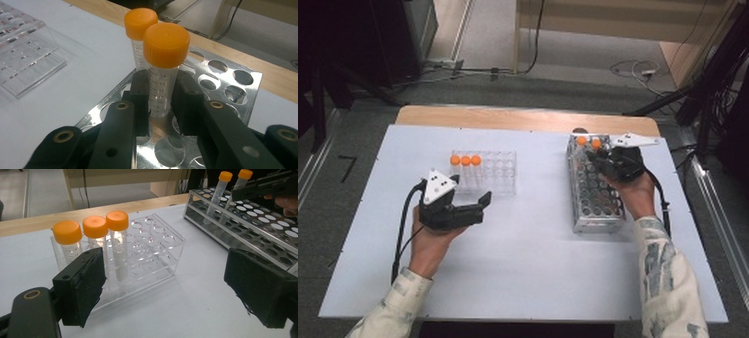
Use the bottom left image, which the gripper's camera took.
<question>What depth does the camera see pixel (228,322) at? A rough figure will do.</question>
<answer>20 cm</answer>
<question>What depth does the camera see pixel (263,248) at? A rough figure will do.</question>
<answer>26 cm</answer>
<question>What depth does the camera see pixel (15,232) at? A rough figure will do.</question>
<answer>33 cm</answer>
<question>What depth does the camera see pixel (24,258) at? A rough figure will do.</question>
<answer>25 cm</answer>
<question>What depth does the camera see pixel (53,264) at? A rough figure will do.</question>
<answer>25 cm</answer>
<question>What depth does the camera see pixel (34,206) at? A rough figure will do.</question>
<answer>173 cm</answer>
